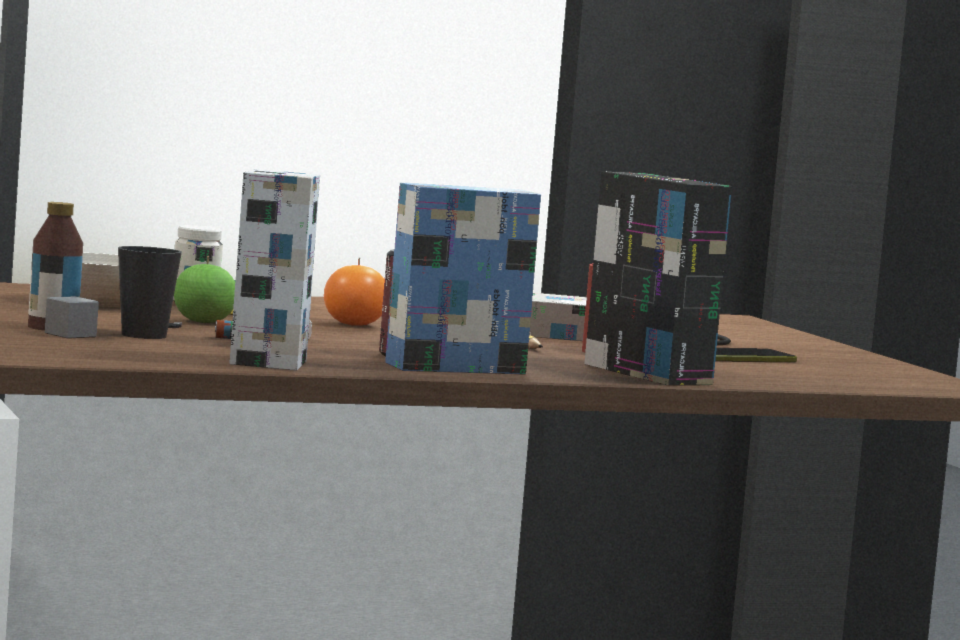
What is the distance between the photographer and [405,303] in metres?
2.737

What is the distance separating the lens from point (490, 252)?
275.7 centimetres

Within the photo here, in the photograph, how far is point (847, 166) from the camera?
436.7 centimetres

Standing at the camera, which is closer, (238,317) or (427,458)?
(238,317)

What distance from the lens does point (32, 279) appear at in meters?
2.834

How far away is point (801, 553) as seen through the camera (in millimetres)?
4440

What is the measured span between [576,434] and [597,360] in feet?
5.149

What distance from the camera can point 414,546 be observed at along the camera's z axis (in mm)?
5639

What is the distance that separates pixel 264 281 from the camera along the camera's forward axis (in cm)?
266.3

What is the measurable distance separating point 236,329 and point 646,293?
0.483m

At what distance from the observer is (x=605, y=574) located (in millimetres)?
4523

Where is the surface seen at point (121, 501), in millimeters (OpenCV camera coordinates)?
(-853, 432, 5877)

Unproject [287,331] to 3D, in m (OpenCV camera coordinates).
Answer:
(-0.208, 0.012, 2.667)

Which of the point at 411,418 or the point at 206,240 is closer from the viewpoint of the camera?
the point at 206,240

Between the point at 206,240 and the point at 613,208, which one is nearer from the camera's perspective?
the point at 613,208

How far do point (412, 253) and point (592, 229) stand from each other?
1.724 meters

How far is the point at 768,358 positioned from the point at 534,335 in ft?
0.983
